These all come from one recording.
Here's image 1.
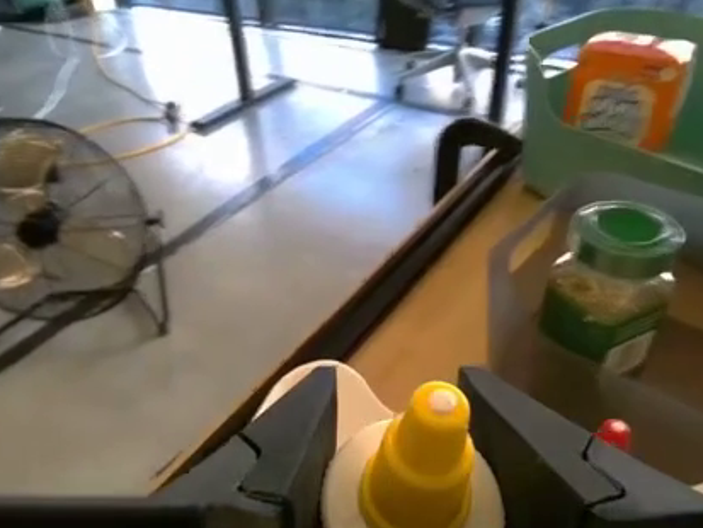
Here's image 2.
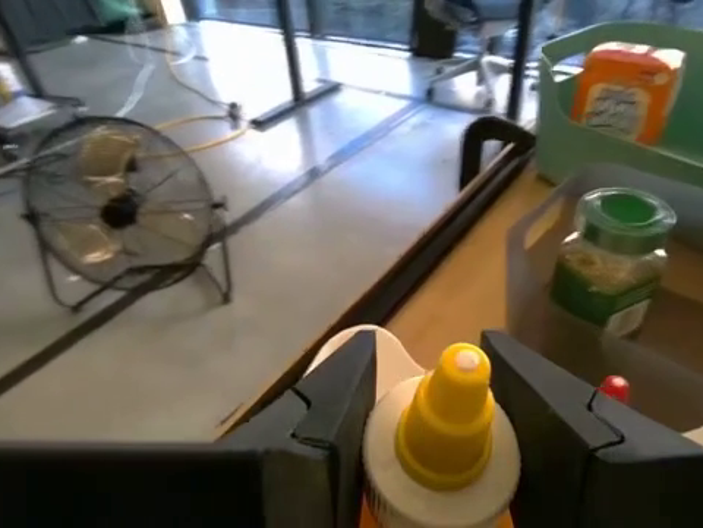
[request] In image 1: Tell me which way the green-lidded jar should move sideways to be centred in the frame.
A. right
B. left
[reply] B.
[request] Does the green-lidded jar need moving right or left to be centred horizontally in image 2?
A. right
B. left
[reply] B.
